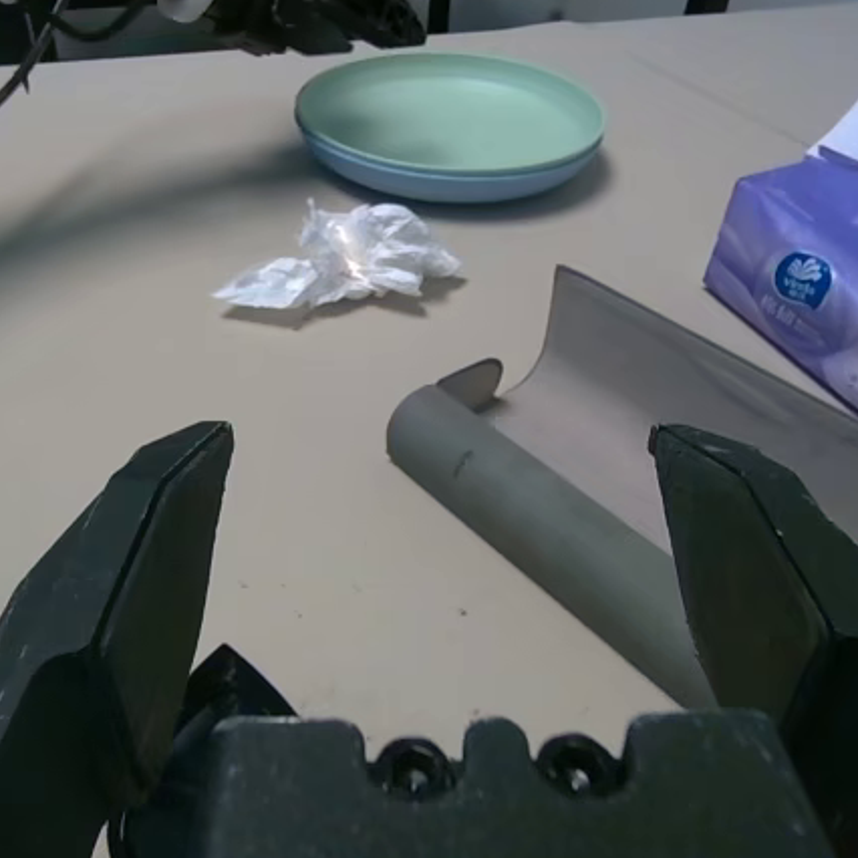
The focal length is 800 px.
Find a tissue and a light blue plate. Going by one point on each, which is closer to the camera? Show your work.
Tissue: at (363, 252), depth ≈ 35.7 cm
Light blue plate: at (444, 127), depth ≈ 51.3 cm
Comparison: 35.7 < 51.3
Closer to the camera: tissue
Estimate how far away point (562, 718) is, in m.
0.209
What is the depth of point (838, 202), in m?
0.329
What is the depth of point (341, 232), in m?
0.357
